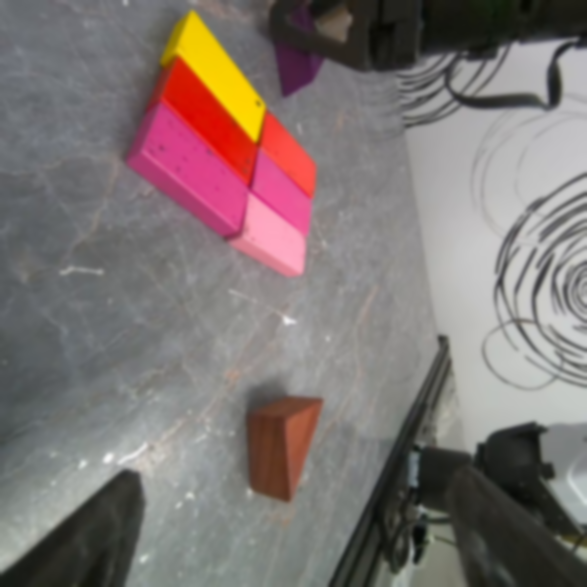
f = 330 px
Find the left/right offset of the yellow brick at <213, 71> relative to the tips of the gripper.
left 0.043 m
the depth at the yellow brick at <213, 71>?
0.178 m
